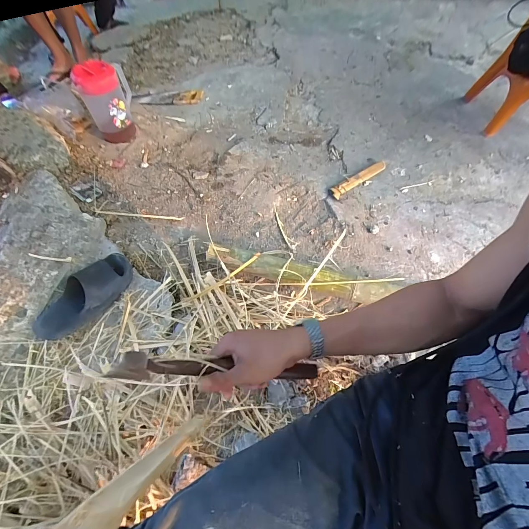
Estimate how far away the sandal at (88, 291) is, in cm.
76.9
